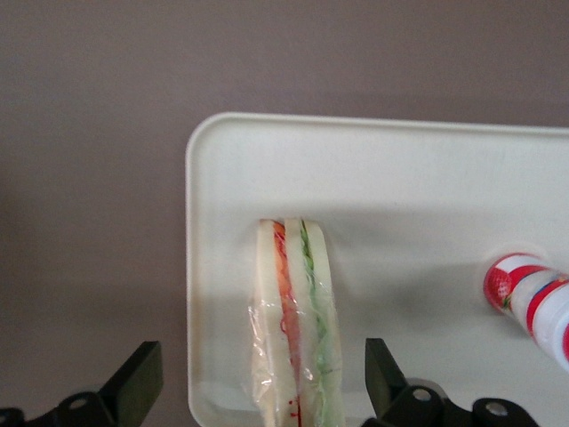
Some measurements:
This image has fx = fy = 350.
1. How far from the camera would you say the cream tray located at (400, 178) is? Give it in centimeters. Just the number.
25.7
2. How far away from the viewer does pixel (1, 292) sit? Give it in centimeters. Just the number.
28.9
3. How far back from the lens is the sandwich located at (296, 330)? Give it in centimeters. Just the number.
21.4
4. I'd like the distance from the camera to pixel (218, 198). Give it in centimeters. Just the number.
26.5
